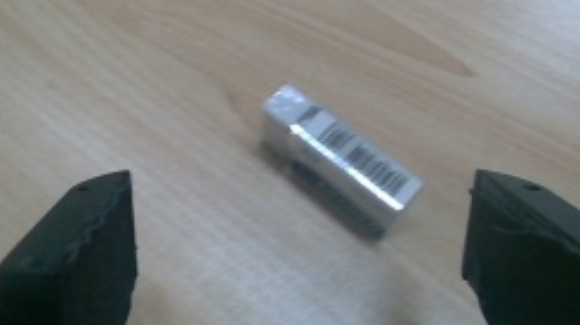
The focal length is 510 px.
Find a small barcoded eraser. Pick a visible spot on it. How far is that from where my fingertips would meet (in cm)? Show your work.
Where the fingertips would meet: at (296, 203), depth ≈ 11.2 cm
Small barcoded eraser: at (340, 161), depth ≈ 12.7 cm
Forward = object depth − fingertip depth = 12.7 − 11.2 = 1.5 cm
Right of the fingertips ≈ 1.2 cm
Down from the fingertips ≈ -1.0 cm
Total distance = √(forward² + right² + down²) = √(1.5² + 1.2² + (-1.0)²) = 2.2 cm
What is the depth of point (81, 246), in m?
0.072
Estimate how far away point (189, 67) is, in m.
0.159
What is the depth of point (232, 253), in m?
0.132
